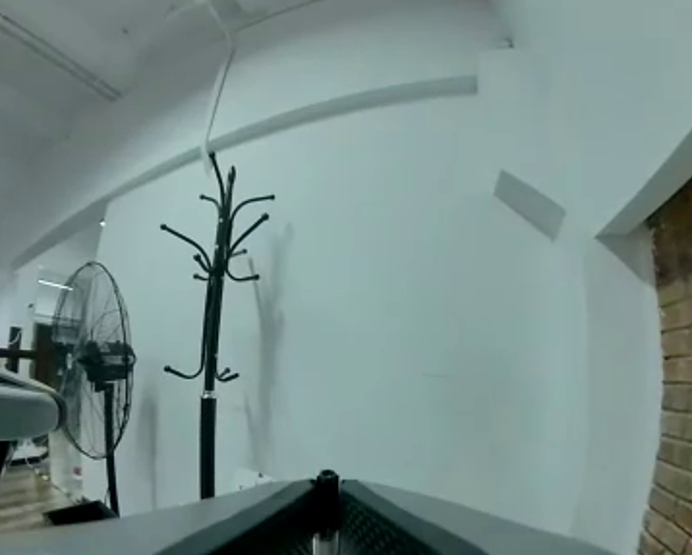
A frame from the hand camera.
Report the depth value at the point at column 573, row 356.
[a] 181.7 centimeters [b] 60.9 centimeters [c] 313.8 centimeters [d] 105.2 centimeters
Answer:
[b] 60.9 centimeters
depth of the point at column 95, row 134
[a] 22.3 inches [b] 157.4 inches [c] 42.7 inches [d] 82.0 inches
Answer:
[d] 82.0 inches
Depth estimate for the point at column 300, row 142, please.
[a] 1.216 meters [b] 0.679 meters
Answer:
[a] 1.216 meters
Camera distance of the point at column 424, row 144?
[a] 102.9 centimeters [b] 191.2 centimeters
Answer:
[a] 102.9 centimeters
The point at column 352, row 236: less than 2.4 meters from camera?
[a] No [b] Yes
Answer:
[b] Yes
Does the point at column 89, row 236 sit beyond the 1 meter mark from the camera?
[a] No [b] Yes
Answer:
[b] Yes
